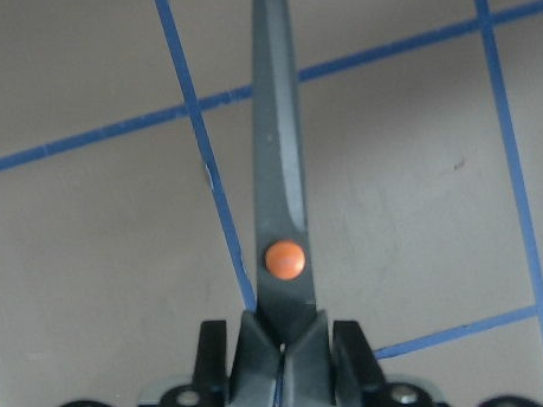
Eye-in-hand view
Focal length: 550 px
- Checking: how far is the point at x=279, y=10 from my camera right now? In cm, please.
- Roughly 13.8 cm.
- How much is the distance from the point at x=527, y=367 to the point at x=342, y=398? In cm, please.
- Roughly 40.9 cm.
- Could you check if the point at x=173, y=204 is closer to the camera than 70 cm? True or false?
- True.
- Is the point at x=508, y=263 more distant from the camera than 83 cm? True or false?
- False.
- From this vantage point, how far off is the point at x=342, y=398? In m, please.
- Roughly 0.131 m.
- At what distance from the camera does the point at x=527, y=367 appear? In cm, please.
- Roughly 47.5 cm.
